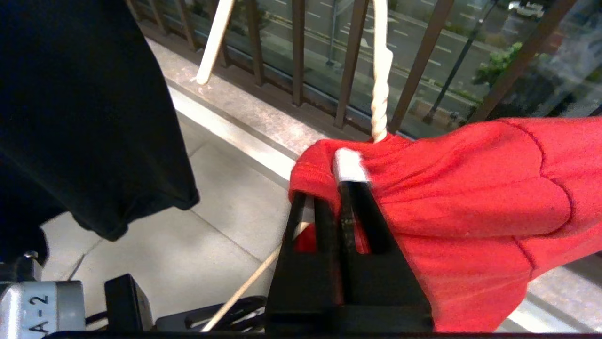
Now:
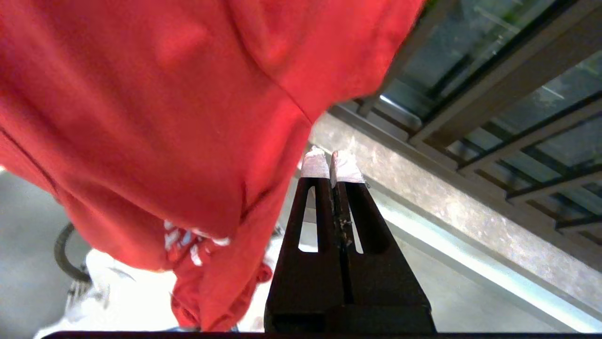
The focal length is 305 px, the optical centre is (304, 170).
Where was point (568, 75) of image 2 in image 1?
out of view
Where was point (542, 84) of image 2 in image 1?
out of view
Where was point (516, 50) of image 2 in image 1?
out of view
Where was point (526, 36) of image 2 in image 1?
out of view
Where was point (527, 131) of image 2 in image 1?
out of view
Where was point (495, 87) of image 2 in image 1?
out of view
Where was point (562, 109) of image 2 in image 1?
out of view
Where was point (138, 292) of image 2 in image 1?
out of view
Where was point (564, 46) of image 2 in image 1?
out of view
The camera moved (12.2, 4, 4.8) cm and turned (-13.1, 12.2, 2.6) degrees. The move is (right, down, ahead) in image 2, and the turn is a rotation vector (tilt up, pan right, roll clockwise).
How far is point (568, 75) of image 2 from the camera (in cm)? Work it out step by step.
In image 1: out of view, so can't triangulate
Estimated depth ≈ 43.3 cm
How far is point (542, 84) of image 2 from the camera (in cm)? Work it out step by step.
In image 1: out of view, so can't triangulate
Estimated depth ≈ 45.7 cm
